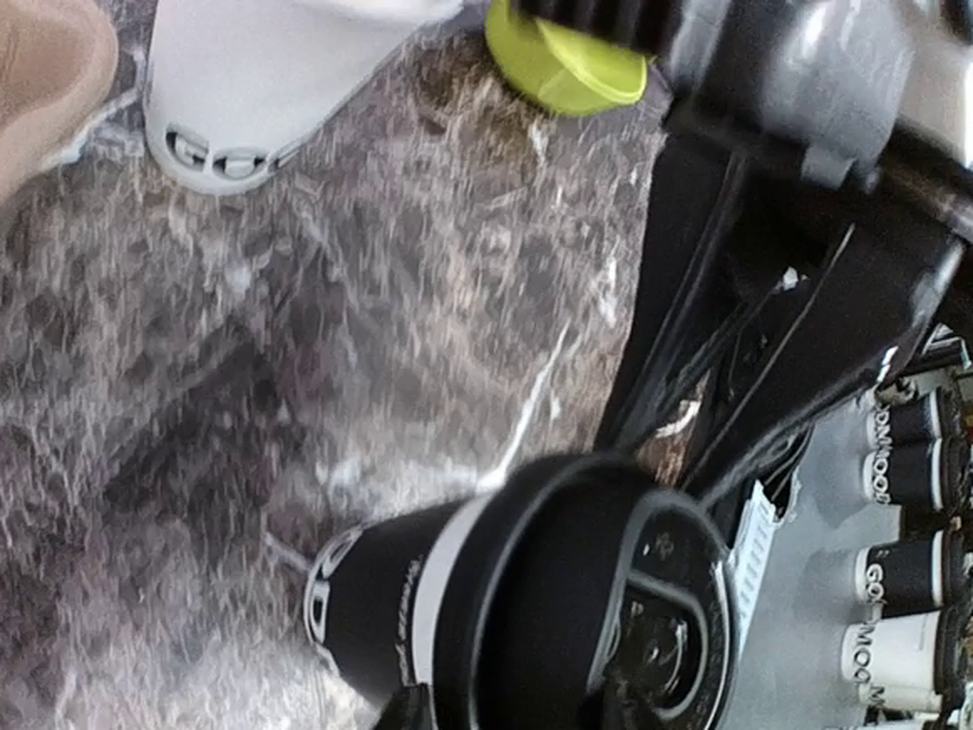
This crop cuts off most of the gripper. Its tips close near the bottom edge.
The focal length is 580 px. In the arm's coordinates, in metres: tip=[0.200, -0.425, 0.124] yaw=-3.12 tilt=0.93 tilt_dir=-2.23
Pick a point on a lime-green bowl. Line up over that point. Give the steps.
Lime-green bowl: pixel (575, 74)
Spot straight below the gripper: (517, 708)
Gap right in the picture ~ 0.104 m
Gap up in the picture ~ 0.266 m
Picture right, in the arm's axes = (cos(yaw), sin(yaw)) = (cos(-3.12), sin(-3.12)) = (-1.000, -0.022)
Picture up, in the arm's axes = (-sin(yaw), cos(yaw)) = (0.022, -1.000)
Move = gap right * picture right + gap up * picture up = 0.104 * (-1.000, -0.022) + 0.266 * (0.022, -1.000) = (-0.098, -0.268) m
Target = tip + move = (0.200, -0.425) + (-0.098, -0.268) = (0.102, -0.693) m
Length of the move = sqrt((-0.098)**2 + (-0.268)**2) = 0.285 m
Lined up already (within 0.02 m)? 0.285 >= 0.02, so no
